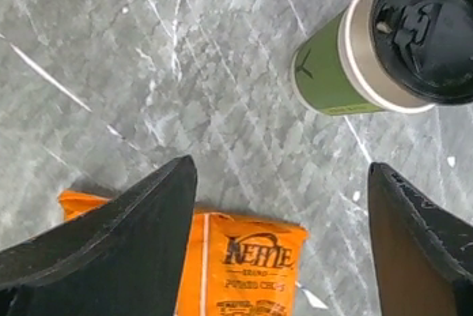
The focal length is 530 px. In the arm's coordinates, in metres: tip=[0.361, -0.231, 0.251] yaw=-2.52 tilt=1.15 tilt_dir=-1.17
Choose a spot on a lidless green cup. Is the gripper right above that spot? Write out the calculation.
Lidless green cup: at (337, 72)
Spot straight below the gripper: (140, 203)
Gap right in the image ~ 0.101 m
Gap up in the image ~ 0.080 m
Image right, in the arm's axes = (cos(yaw), sin(yaw)) = (cos(-2.52), sin(-2.52)) = (-0.813, -0.582)
Image up, in the arm's axes = (-sin(yaw), cos(yaw)) = (0.582, -0.813)
Move = gap right * image right + gap up * image up = 0.101 * (-0.813, -0.582) + 0.080 * (0.582, -0.813) = (-0.036, -0.124) m
Target = tip + move = (0.361, -0.231) + (-0.036, -0.124) = (0.325, -0.355) m
Length of the move = sqrt((-0.036)**2 + (-0.124)**2) = 0.129 m
Lined up (within 0.02 m)? 0.129 >= 0.02, so no
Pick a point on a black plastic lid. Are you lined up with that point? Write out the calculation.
Black plastic lid: at (441, 25)
Spot straight below the gripper: (140, 203)
Gap right in the image ~ 0.146 m
Gap up in the image ~ 0.104 m
Image right, in the arm's axes = (cos(yaw), sin(yaw)) = (cos(-2.52), sin(-2.52)) = (-0.813, -0.582)
Image up, in the arm's axes = (-sin(yaw), cos(yaw)) = (0.582, -0.813)
Move = gap right * image right + gap up * image up = 0.146 * (-0.813, -0.582) + 0.104 * (0.582, -0.813) = (-0.058, -0.170) m
Target = tip + move = (0.361, -0.231) + (-0.058, -0.170) = (0.303, -0.401) m
Length of the move = sqrt((-0.058)**2 + (-0.170)**2) = 0.180 m
Lined up (within 0.02 m)? 0.180 >= 0.02, so no
